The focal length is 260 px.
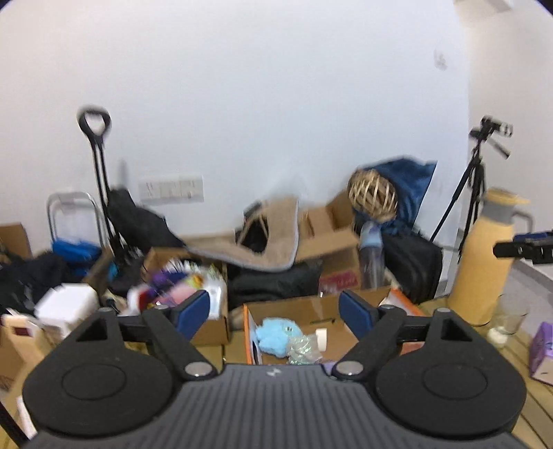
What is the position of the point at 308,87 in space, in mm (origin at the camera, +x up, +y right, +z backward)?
(570, 132, -907)

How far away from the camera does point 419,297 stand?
583 mm

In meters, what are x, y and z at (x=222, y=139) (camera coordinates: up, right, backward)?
(0.348, -0.201, -0.923)

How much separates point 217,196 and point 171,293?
0.551 meters

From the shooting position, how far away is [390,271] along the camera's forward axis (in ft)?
2.261

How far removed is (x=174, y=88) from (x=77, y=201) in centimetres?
62.7

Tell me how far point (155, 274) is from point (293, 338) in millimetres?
404

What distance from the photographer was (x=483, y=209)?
44.5 cm

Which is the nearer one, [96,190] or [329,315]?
[329,315]

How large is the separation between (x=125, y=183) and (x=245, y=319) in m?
0.792

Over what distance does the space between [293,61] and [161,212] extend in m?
0.803

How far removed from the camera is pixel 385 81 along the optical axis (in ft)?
3.084

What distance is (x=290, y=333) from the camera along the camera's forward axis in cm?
46.2

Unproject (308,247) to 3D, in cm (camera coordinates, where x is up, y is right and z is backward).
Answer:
(-4.2, 8.6, -66.6)

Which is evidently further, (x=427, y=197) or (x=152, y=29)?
(x=427, y=197)

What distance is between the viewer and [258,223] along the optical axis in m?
0.821

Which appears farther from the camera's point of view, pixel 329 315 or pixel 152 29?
pixel 152 29

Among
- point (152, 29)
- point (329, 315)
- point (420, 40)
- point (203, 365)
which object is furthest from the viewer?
point (420, 40)

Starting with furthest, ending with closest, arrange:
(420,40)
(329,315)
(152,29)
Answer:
1. (420,40)
2. (152,29)
3. (329,315)

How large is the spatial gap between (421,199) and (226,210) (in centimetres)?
79.1

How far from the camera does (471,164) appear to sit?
0.844m

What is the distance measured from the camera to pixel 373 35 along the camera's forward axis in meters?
0.854

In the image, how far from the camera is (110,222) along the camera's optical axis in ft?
2.381
